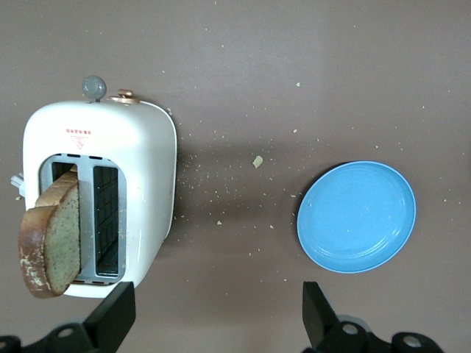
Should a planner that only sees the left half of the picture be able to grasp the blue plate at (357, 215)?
no

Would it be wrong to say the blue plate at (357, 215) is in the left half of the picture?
yes

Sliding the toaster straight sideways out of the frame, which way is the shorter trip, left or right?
left

